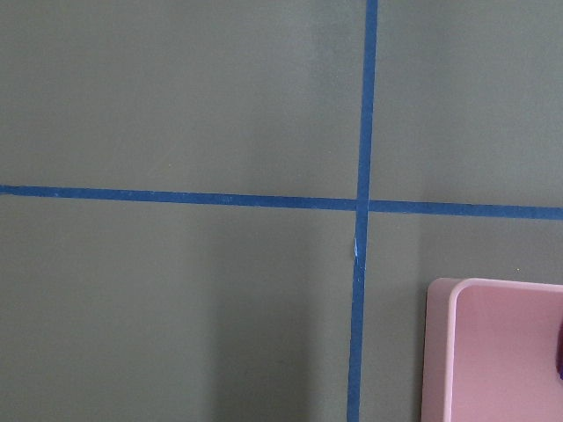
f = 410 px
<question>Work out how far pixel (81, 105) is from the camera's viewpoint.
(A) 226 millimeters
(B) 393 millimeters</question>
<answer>(B)</answer>
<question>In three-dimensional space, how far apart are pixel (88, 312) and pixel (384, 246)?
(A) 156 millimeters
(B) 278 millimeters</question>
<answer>(B)</answer>
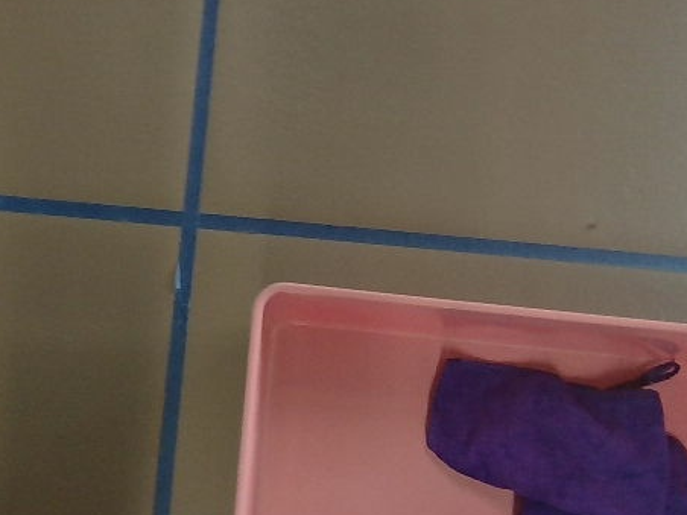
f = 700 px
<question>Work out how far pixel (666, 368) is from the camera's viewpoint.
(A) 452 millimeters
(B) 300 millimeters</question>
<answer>(A)</answer>
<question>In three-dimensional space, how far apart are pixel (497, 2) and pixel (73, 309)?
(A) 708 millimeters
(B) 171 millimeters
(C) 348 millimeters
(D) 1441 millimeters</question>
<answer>(C)</answer>
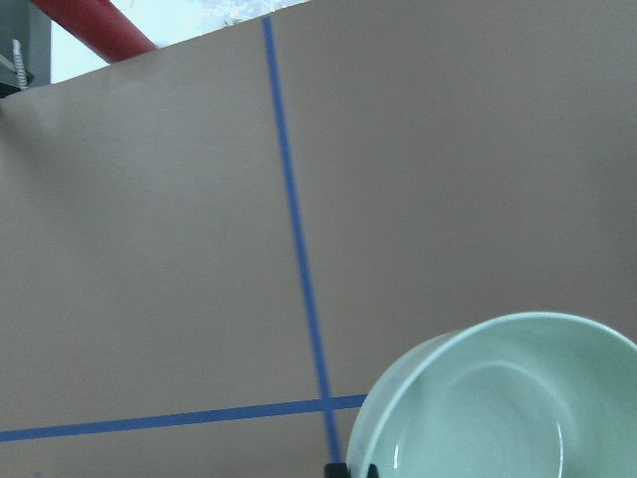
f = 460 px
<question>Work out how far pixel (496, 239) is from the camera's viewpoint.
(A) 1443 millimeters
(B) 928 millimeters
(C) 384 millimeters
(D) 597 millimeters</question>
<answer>(C)</answer>
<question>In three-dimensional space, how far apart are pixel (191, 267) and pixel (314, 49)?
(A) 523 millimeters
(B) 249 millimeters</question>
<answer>(B)</answer>
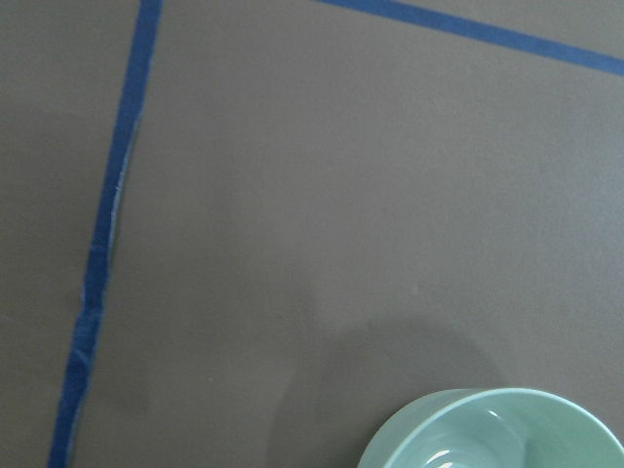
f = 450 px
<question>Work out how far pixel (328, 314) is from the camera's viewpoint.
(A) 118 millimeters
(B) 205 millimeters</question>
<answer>(B)</answer>
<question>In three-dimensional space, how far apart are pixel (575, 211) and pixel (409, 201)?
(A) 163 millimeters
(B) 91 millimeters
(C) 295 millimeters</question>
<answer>(B)</answer>
